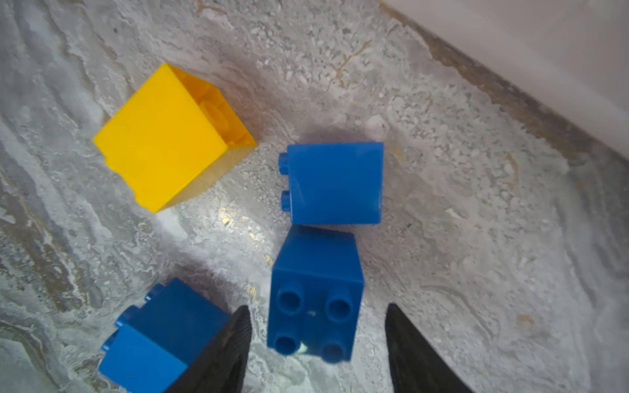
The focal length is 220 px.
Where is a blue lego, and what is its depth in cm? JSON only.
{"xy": [333, 194], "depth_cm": 9.1}
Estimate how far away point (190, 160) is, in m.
0.08
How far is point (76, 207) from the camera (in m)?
0.12
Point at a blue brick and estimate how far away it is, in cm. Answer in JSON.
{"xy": [164, 332], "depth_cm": 10.0}
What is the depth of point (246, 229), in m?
0.11
